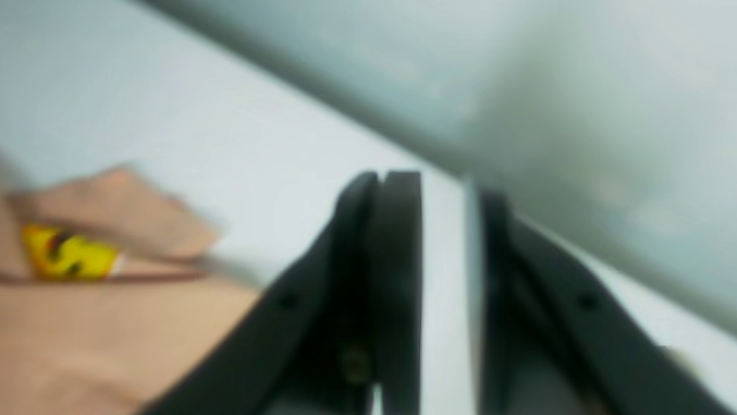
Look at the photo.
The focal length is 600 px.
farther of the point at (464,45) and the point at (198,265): The point at (464,45).
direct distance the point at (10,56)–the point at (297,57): 8.8 inches.
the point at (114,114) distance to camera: 19.0 inches.
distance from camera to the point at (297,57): 23.0 inches.
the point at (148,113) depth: 19.2 inches.
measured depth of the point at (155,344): 15.7 inches.
